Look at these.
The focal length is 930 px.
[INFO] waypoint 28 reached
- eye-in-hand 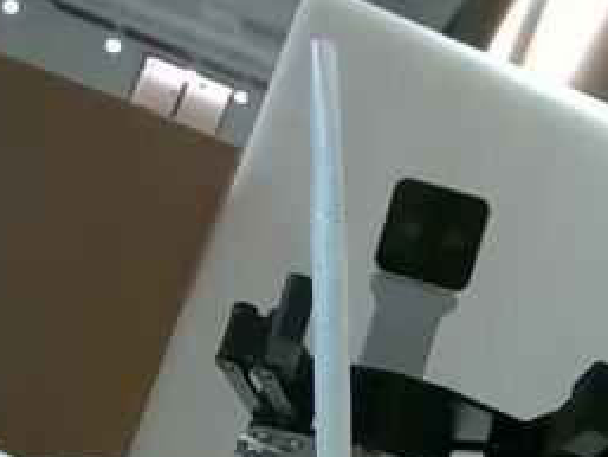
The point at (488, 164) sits 96 centimetres from the camera.
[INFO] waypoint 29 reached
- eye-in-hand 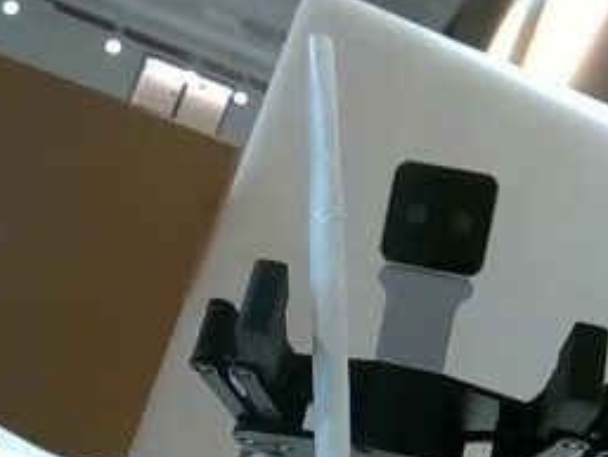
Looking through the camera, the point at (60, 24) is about 503 centimetres away.
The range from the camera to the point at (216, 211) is 95 centimetres.
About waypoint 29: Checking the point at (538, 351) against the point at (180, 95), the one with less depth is the point at (538, 351).
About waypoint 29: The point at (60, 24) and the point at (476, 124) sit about 442 centimetres from each other.
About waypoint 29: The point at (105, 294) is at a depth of 94 centimetres.
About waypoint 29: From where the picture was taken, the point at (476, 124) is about 96 centimetres away.
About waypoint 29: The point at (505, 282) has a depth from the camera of 95 centimetres.
